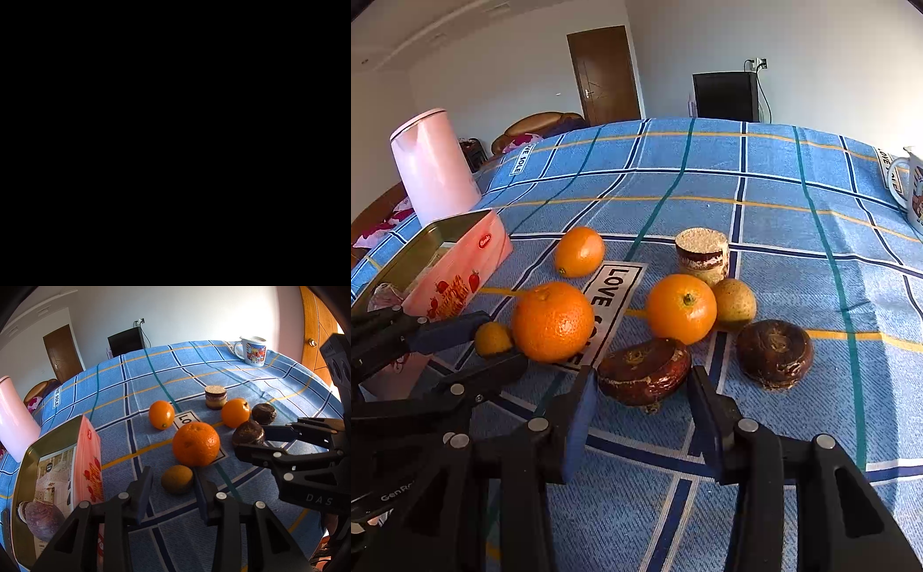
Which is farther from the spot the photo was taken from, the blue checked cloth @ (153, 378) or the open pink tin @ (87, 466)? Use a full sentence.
In this photo, of the blue checked cloth @ (153, 378) and the open pink tin @ (87, 466), the more distant one is the blue checked cloth.

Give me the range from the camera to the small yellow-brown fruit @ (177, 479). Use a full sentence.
The distance between the lens and the small yellow-brown fruit @ (177, 479) is 0.102 m.

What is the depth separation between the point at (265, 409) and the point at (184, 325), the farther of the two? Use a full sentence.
The additional distance from the camera to the point at (184, 325), beyond the point at (265, 409), is 0.841 m.

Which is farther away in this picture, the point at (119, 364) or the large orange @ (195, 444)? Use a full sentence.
For the point at (119, 364) versus the large orange @ (195, 444), the deeper object is the point at (119, 364).

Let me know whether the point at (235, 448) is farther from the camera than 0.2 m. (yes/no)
no

